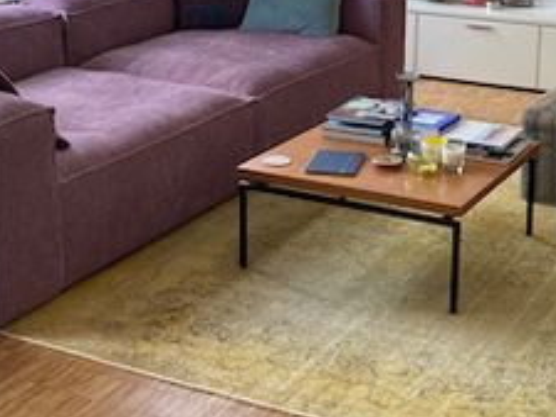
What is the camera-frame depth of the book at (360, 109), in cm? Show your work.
Opposite edges: (332, 109), (400, 115)
Real span across the view ≈ 26.0 cm
Apparent span = √((400 - 332)² + (115 - 109)²) = 68 px
Focal length ≈ 1200 px
Depth = focal length · real span / apparent span = 1200 · 26.0 / 68 = 458.8 cm
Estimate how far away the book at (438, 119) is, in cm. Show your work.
Opposite edges: (409, 118), (460, 120)
Real span across the view ≈ 18.3 cm
Apparent span = √((460 - 409)² + (120 - 118)²) = 51 px
Depth = focal length · real span / apparent span = 1200 · 18.3 / 51 = 430.6 cm
